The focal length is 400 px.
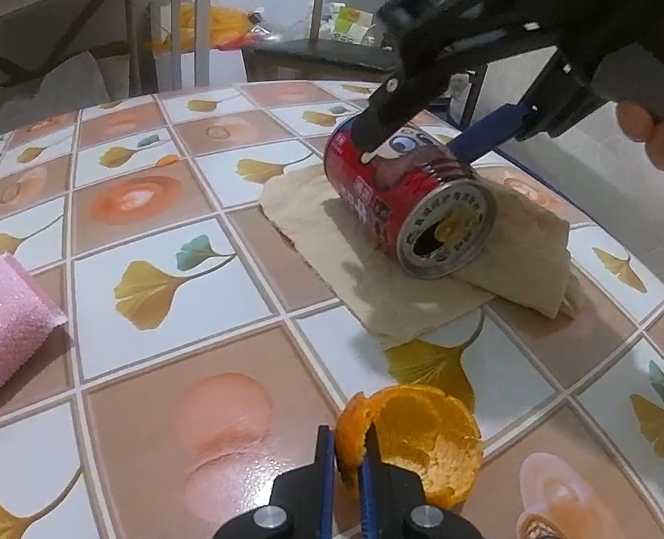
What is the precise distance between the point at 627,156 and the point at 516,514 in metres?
1.52

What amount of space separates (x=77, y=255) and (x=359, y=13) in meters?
1.88

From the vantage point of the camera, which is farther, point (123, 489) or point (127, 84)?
point (127, 84)

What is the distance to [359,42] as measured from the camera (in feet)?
5.26

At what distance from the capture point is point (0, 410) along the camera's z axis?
13.0 centimetres

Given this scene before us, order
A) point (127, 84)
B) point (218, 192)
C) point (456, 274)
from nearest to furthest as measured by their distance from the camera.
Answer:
point (456, 274), point (218, 192), point (127, 84)

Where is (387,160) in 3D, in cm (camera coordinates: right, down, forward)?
(2.8, -5.7, 20.6)

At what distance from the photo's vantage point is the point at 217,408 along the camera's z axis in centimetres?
14.8

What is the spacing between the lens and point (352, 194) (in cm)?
22.2

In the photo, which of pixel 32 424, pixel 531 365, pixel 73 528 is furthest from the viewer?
pixel 531 365

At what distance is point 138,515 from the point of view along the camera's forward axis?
0.363 feet

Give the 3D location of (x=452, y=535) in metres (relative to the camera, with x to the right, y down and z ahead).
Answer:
(0.023, 0.049, 0.062)

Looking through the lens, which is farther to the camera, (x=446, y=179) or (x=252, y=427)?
(x=446, y=179)

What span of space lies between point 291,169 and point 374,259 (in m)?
0.12

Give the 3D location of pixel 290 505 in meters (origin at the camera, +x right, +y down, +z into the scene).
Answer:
(-0.009, 0.050, 0.075)

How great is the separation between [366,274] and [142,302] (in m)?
0.12

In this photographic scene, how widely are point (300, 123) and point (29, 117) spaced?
1.12m

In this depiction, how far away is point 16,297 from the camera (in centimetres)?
14.9

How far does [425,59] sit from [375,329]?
0.13 metres

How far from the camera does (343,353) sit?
0.18 meters

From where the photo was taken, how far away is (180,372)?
0.524 feet

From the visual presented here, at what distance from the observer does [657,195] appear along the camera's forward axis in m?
1.07
